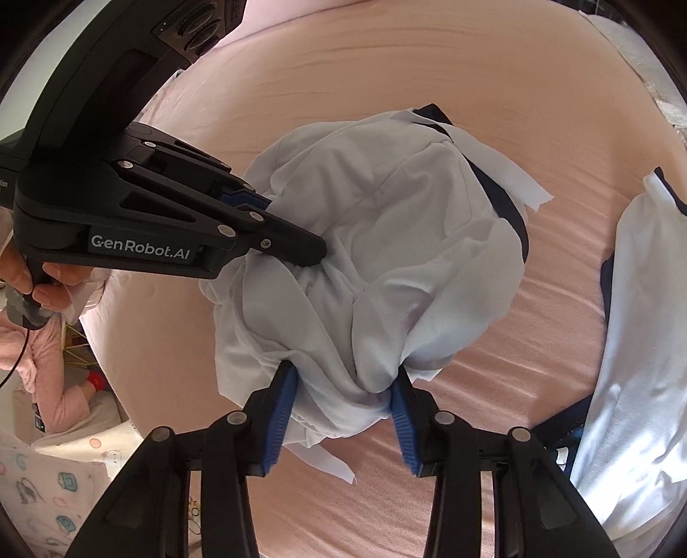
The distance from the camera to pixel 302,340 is 11.2cm.
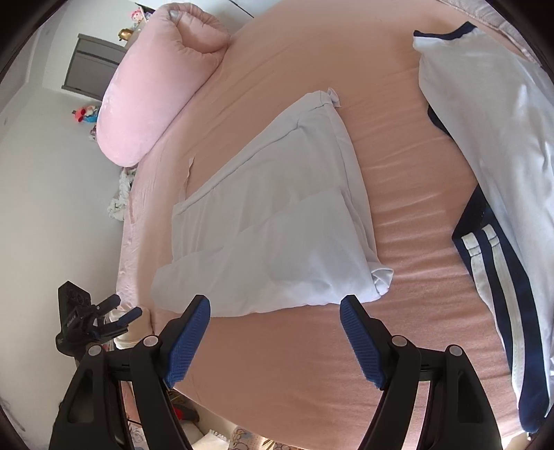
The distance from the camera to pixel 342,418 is 13.5cm.
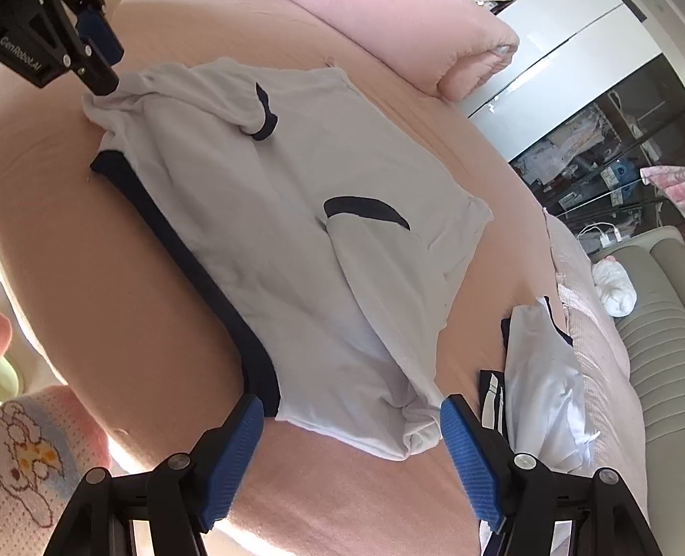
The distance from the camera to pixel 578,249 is 90.3cm.
